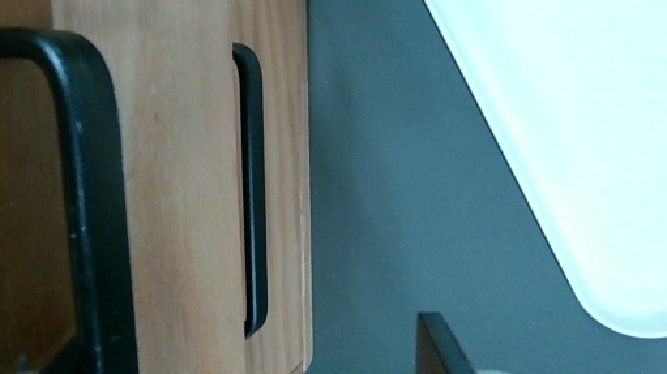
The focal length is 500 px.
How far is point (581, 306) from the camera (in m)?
0.321
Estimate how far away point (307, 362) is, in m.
0.423
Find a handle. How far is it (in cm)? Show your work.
Position in the image: (246, 61)
Edge pixels: (246, 45), (258, 329)
Apparent span = sqrt((258 - 246)^2 + (329 - 45)^2) = 284 px
Physical span ≈ 16.0 cm
Depth = focal length * physical span / apparent span = 500 * 16.0 / 284 = 28.2 cm
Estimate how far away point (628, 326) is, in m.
0.305
